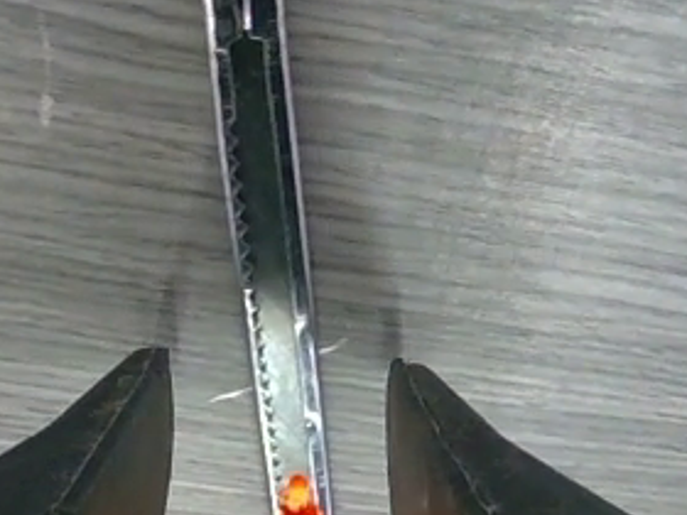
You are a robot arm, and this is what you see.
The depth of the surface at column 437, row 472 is 9.8 centimeters.
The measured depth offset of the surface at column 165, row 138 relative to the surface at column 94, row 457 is 3.7 centimeters.
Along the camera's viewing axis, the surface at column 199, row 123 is 13.4 centimeters out.
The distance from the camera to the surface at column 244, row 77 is 13.0 centimeters.
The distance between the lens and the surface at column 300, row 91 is 13.3 centimeters.
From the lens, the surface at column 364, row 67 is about 13.2 centimeters away.
